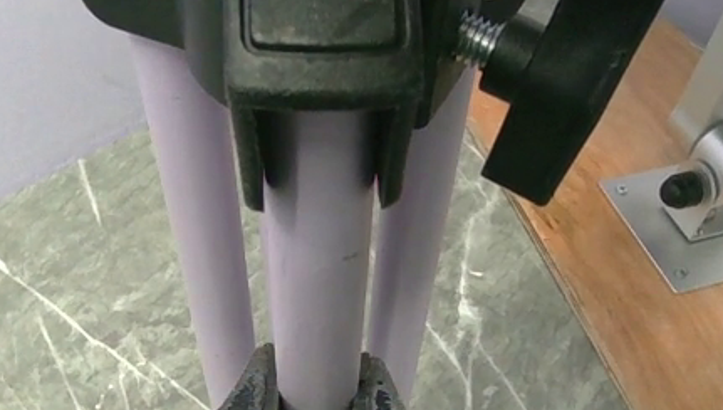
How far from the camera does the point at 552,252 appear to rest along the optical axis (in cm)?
46.5

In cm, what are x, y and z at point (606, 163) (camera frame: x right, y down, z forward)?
(17.5, -2.8, 52.2)

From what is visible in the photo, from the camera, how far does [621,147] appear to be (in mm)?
533

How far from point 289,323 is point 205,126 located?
0.151 ft

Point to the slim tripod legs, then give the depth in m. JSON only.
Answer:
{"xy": [215, 199], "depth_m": 0.146}

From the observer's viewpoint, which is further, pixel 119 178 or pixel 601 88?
pixel 119 178

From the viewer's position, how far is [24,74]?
460 mm

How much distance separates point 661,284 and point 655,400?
0.281 feet

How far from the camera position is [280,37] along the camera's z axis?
82 mm

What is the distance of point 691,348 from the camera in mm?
416

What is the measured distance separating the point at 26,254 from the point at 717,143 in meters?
0.432

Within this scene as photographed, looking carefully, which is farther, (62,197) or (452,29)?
(62,197)

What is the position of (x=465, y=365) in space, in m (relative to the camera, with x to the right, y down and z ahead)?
(0.060, 0.093, 0.413)

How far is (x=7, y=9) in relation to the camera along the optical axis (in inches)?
17.05

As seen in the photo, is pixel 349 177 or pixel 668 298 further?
pixel 668 298

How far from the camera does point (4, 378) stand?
393 mm

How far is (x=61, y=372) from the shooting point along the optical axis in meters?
0.399

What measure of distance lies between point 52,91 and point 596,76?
44.6 cm
